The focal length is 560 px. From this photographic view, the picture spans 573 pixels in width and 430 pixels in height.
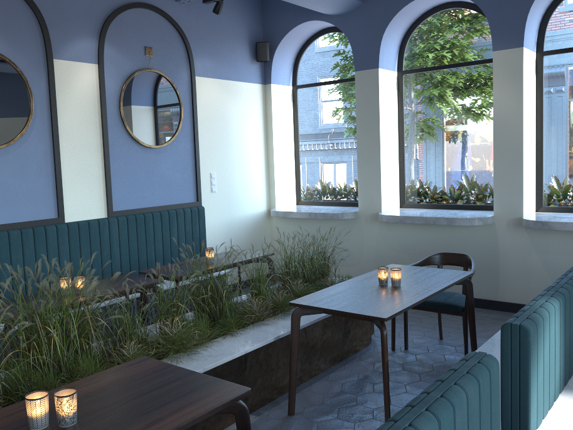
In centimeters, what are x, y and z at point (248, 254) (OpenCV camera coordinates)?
(-38, 39, 545)

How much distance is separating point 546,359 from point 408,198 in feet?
14.7

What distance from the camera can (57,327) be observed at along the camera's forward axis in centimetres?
306

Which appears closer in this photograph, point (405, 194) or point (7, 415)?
point (7, 415)

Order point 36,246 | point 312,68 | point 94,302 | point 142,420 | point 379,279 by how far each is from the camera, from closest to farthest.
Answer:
point 142,420
point 94,302
point 379,279
point 36,246
point 312,68

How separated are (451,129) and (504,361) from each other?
14.8ft

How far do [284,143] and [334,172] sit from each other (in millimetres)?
807

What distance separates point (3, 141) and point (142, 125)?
151cm

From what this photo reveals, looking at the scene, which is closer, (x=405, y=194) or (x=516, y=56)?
(x=516, y=56)

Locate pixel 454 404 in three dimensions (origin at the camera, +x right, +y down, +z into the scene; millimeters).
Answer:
(503, 569, 1691)

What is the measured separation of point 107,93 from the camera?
18.3ft

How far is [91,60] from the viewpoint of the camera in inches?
213

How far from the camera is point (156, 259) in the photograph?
6048 mm

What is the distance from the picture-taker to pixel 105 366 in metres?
3.31

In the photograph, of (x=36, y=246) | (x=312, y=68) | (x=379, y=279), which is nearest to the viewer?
(x=379, y=279)

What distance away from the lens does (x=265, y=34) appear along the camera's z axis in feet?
24.3

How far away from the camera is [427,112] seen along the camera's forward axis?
6.68m

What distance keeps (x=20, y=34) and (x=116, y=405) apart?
394 cm

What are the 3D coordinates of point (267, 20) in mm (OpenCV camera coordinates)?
(-251, -2593, 7369)

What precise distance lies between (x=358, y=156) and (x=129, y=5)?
3.08 metres

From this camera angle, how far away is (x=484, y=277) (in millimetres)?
5971

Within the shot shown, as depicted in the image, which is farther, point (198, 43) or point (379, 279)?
point (198, 43)

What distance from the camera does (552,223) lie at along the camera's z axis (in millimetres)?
5225
